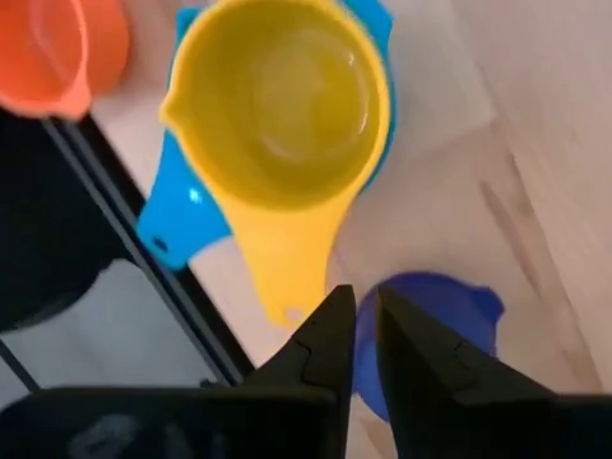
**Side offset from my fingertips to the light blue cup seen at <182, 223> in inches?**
left: 2.7

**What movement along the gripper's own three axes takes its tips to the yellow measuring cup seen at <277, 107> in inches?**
left: 1.2, up: 1.6, forward: 4.0

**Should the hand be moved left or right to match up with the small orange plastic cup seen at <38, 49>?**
left

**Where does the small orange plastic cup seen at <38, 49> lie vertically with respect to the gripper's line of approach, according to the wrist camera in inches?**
up: 2.7

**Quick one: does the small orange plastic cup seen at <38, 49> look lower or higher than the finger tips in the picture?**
higher

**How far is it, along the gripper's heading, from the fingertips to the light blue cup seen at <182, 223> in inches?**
2.6

